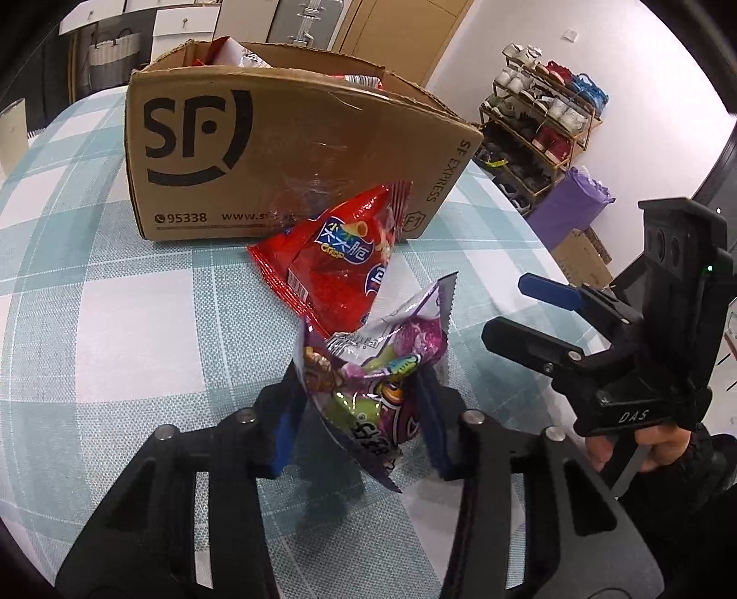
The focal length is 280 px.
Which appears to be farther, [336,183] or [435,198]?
[435,198]

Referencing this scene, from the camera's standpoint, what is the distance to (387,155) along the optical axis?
0.17 m

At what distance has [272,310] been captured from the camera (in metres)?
0.17

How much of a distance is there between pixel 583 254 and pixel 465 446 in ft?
5.88

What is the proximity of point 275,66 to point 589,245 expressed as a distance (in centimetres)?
179.0

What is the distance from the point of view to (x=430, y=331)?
114mm

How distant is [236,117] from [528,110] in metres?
2.14

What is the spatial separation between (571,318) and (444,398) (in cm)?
35.1

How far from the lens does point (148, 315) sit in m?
0.14

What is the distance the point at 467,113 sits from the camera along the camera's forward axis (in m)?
2.13

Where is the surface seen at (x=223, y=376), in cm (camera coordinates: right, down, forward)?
(-7.7, 4.9, 14.0)

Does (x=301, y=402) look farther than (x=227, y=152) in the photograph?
No

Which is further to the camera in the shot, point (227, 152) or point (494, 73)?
point (494, 73)

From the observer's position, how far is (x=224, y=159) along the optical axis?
0.14 m

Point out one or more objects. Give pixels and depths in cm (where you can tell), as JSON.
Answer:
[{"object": "open SF cardboard box", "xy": [258, 151], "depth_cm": 14.2}, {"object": "red snack bag", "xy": [340, 272]}, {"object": "shoe rack", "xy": [541, 115], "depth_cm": 133.3}, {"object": "purple snack bag", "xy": [377, 377], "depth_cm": 10.2}]

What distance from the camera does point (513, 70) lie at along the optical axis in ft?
4.22

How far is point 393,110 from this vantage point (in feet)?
0.46

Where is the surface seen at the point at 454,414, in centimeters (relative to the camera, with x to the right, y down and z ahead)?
(3.0, 4.0, 8.1)
